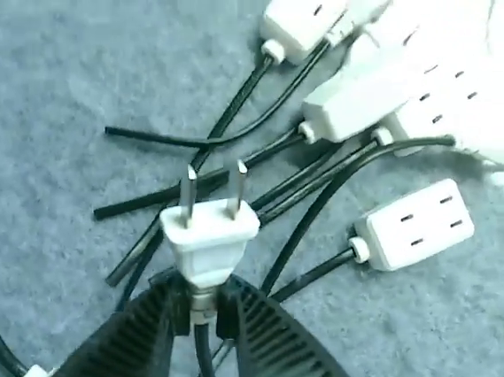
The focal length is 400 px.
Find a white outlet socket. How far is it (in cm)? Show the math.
Pixel: (414, 226)
Edge pixels: (370, 247), (465, 205)
Apparent size = √((465 − 370)² + (247 − 205)²) = 104 px
Real size ≈ 4.9 cm
Distance = focal length × real size ÷ apparent size = 400 × 4.9 ÷ 104 = 18.8 cm
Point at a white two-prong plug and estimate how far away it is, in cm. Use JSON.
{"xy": [208, 232], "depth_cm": 10.6}
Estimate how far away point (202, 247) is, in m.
0.109
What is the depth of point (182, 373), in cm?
18.4
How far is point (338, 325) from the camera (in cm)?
19.5
